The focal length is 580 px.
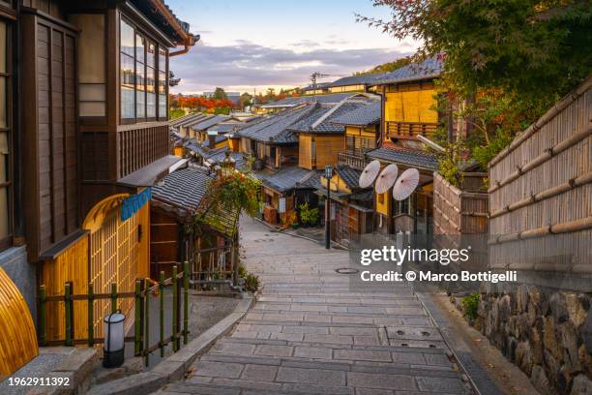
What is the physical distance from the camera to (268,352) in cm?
1026

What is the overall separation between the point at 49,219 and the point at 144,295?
1749 mm

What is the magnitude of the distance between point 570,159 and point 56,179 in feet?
22.9

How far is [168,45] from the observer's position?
15.0 m

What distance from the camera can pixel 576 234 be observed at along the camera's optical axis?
641 cm

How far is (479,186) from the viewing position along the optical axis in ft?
54.3

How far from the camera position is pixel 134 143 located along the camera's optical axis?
11008 millimetres

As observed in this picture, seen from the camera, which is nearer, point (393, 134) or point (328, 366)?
point (328, 366)

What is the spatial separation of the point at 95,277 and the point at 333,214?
25256mm

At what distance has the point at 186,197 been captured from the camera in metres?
17.9

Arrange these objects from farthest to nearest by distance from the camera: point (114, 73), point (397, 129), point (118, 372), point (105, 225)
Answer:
1. point (397, 129)
2. point (105, 225)
3. point (114, 73)
4. point (118, 372)

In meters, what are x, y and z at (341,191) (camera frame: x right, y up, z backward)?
(2.56, 0.35, -32.28)

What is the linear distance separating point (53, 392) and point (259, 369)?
346 cm

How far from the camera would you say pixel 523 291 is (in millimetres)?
8508

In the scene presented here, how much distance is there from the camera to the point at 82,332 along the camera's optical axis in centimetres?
1015

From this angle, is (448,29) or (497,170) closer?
(448,29)

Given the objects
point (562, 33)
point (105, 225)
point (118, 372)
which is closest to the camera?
point (562, 33)

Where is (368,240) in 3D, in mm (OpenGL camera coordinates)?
(3694, -2206, -29719)

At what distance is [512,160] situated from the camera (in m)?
9.28

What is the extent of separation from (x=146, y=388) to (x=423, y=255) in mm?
14014

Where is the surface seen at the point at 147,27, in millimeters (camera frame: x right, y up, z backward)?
(-3083, 3525, -12039)

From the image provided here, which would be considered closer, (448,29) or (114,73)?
(448,29)

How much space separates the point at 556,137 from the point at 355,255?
20.7m
